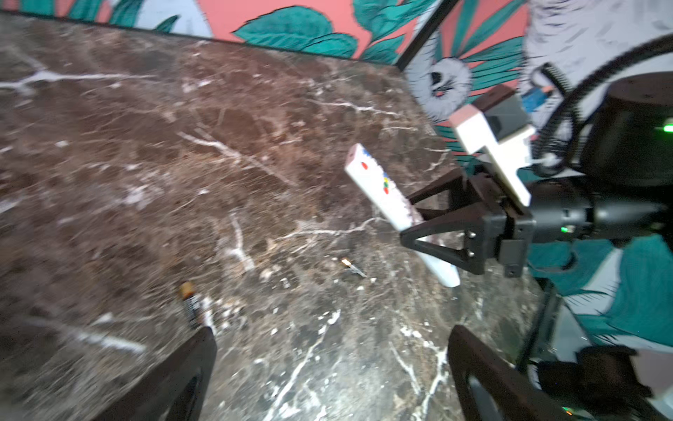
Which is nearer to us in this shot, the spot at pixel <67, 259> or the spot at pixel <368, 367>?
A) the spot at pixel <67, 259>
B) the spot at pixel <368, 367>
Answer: A) the spot at pixel <67, 259>
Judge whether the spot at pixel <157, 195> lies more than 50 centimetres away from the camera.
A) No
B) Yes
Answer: A) No
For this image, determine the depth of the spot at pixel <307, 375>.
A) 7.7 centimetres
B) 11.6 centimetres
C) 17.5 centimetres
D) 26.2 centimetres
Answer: D) 26.2 centimetres
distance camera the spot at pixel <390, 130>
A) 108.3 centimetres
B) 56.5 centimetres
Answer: B) 56.5 centimetres
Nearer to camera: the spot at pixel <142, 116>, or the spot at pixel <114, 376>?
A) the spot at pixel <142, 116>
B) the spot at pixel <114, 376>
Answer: B) the spot at pixel <114, 376>
